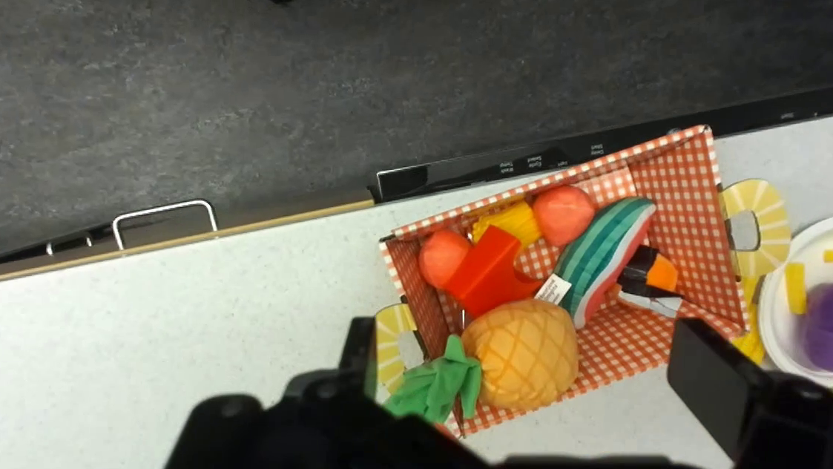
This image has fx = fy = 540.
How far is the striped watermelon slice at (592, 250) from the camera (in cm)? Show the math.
True span ≈ 4.6 cm
Edge pixels: (575, 239), (621, 269)
Apparent span = √((621 - 575)² + (269 - 239)²) = 55 px
Distance from the camera = focal length × true span / apparent span = 540 × 4.6 / 55 = 45.2 cm
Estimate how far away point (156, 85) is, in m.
1.259
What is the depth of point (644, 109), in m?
1.407
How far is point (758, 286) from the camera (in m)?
0.538
